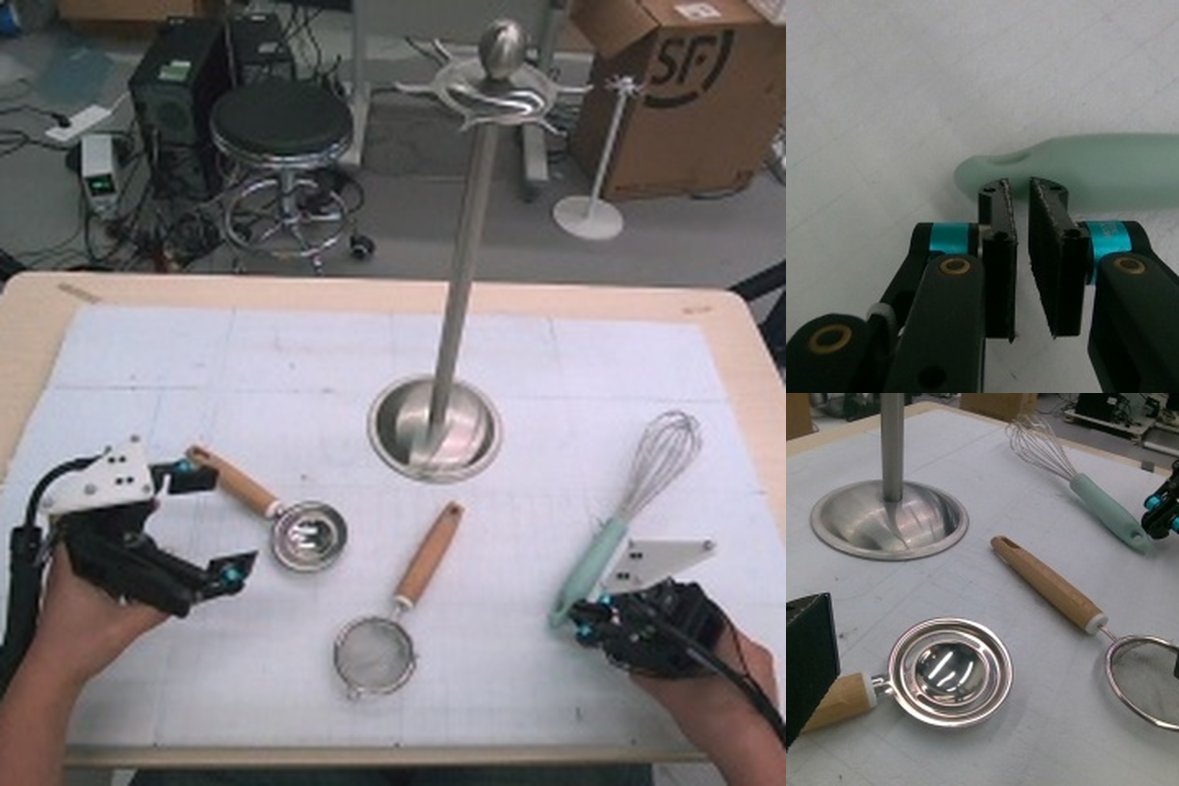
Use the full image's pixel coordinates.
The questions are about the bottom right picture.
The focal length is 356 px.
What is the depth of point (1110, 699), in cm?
21.7
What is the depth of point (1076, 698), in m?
0.21
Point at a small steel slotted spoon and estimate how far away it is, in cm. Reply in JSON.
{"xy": [952, 671], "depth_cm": 20.1}
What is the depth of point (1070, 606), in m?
0.26
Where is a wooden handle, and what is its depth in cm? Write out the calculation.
Location: (1045, 585)
Opposite edges: (1039, 592), (1056, 573)
Span in pixels = sqrt((1056 - 1039)^2 + (592 - 573)^2) = 25 px
Real span ≈ 2.0 cm
Depth = focal length * real span / span in pixels = 356 * 2.0 / 25 = 28.5 cm
